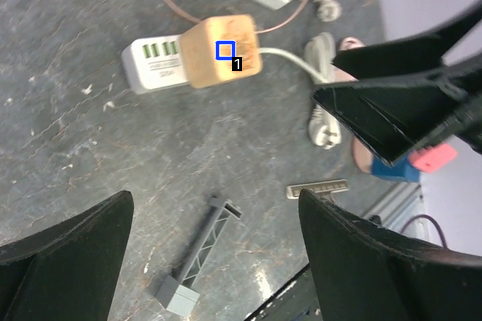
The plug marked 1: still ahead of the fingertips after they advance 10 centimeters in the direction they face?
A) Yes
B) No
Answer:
A
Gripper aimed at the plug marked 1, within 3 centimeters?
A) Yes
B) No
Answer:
A
